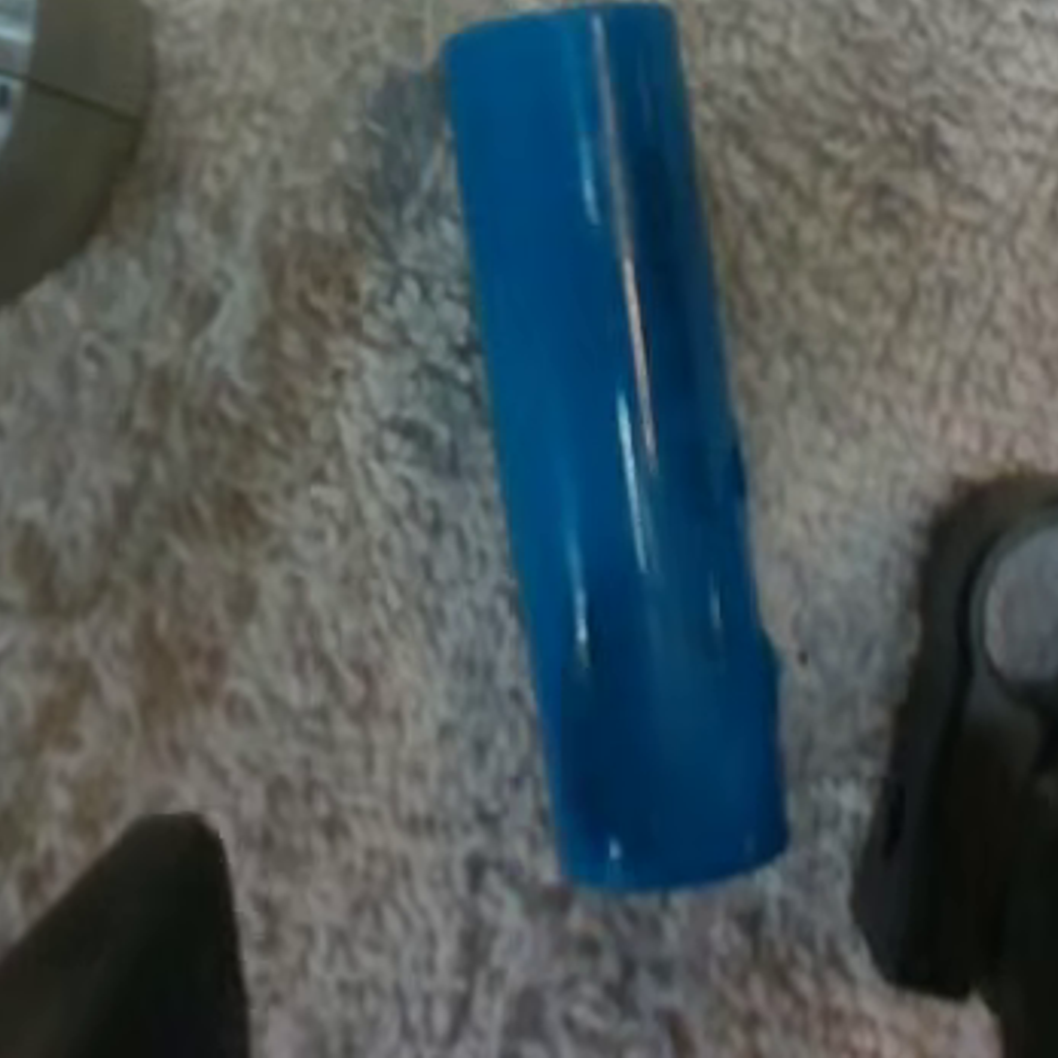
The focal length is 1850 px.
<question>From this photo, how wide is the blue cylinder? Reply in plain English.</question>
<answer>Approximately 1.8 centimetres.</answer>
